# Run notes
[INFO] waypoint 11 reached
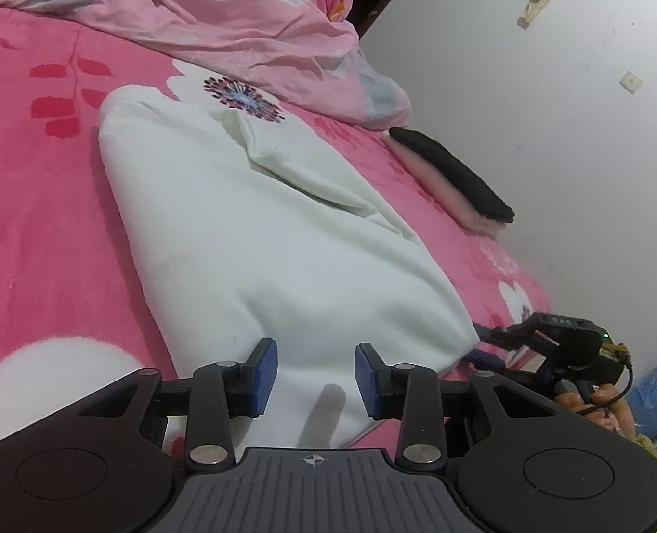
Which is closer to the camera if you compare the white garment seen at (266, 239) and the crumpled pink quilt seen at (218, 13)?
I'd say the white garment.
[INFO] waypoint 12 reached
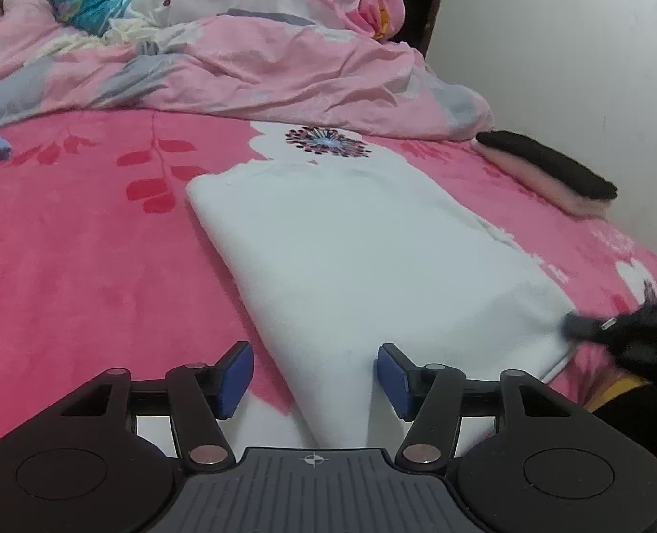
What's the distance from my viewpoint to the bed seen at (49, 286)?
7.1 in from the camera.
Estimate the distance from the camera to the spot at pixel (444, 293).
Roughly 8.3 in from the viewpoint.
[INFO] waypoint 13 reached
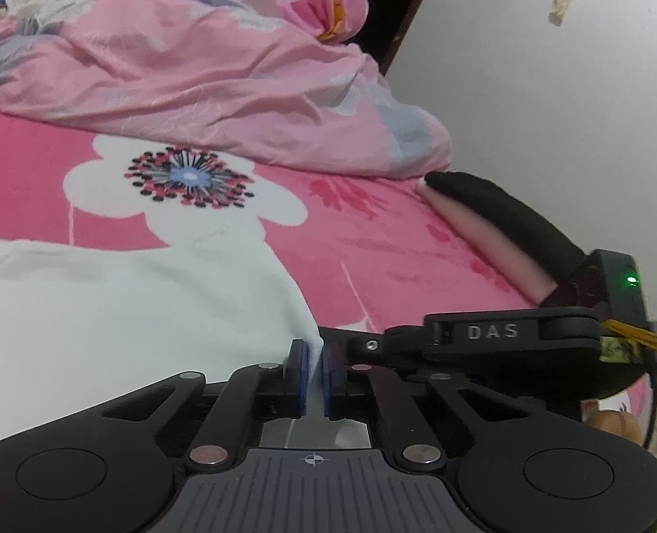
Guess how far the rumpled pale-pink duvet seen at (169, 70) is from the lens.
The camera is 15.8 in from the rumpled pale-pink duvet seen at (169, 70).
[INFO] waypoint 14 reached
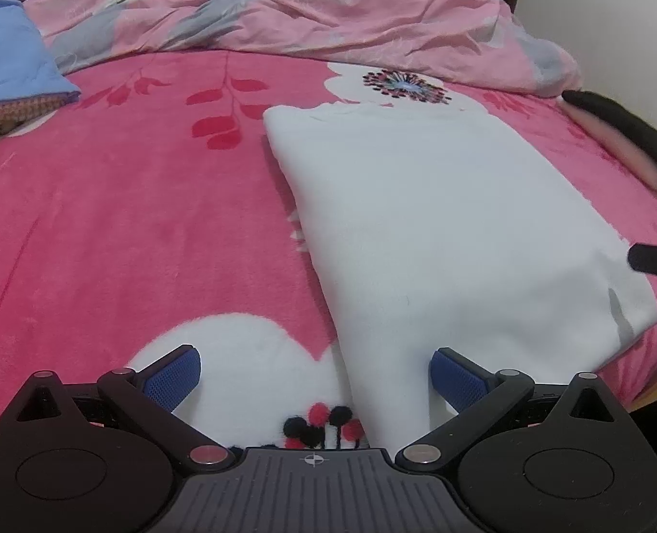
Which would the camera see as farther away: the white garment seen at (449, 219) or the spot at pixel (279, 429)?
The white garment seen at (449, 219) is the farther one.
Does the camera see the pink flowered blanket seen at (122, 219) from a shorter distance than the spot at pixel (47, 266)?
nope
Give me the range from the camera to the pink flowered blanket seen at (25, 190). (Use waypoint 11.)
Depth: 6.1 in.
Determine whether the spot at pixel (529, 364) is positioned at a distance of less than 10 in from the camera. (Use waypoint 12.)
yep
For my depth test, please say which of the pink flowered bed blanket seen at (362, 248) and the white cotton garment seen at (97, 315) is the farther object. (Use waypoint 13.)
My answer is the pink flowered bed blanket.
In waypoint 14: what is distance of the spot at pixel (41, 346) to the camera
The depth is 5.6 in.
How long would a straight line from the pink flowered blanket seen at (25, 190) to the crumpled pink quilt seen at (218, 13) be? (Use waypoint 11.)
It comes to 21.2 in.
